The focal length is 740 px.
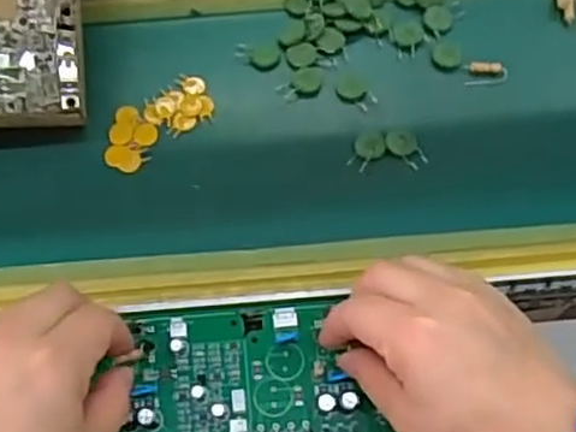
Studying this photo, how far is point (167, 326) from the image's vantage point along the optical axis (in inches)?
14.82

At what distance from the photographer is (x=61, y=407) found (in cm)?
28.0

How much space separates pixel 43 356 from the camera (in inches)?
10.95

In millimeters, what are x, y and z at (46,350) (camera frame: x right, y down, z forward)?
(-94, 53, 279)

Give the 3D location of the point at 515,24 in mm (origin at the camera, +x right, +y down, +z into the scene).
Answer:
(130, -109, 445)

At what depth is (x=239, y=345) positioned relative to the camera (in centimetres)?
37.6

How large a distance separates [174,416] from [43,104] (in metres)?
0.174

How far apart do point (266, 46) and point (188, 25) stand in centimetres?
4.9

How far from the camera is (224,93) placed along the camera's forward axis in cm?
42.5

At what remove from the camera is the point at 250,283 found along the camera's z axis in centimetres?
38.0

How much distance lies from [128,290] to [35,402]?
10.5 centimetres

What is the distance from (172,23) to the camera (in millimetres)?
447

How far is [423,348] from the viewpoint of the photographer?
0.294 metres

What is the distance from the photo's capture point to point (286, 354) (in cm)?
37.5

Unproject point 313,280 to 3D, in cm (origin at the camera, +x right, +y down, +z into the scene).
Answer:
(1.2, 3.4, 38.0)
